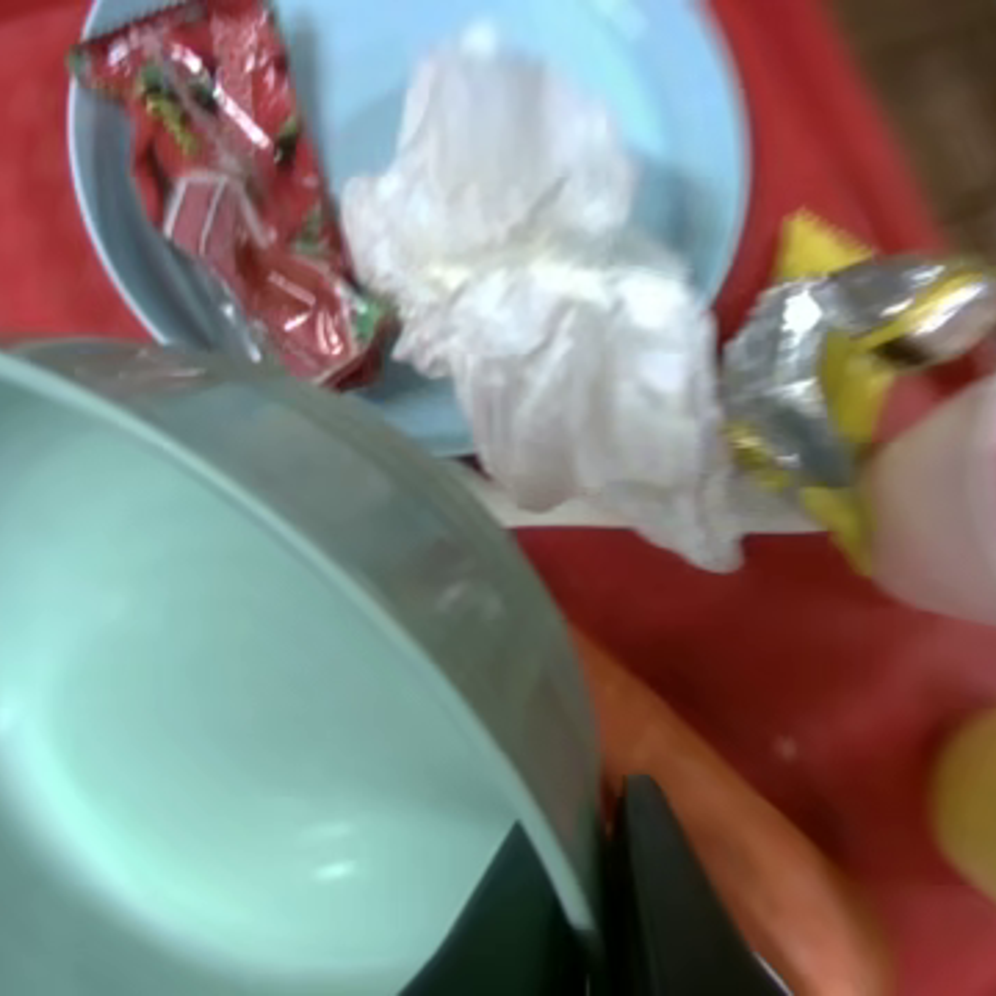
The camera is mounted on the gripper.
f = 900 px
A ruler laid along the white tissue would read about 14.0 cm.
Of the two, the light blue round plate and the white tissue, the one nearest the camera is the white tissue.
